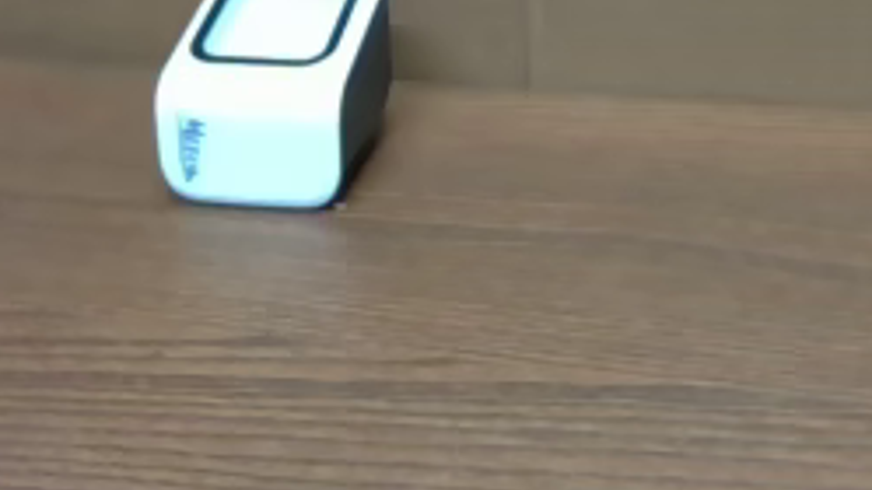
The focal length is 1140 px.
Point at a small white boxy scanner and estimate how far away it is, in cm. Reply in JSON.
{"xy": [278, 68], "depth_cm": 52.0}
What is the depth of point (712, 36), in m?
0.620
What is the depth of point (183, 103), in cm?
51.4
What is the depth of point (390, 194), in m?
0.541
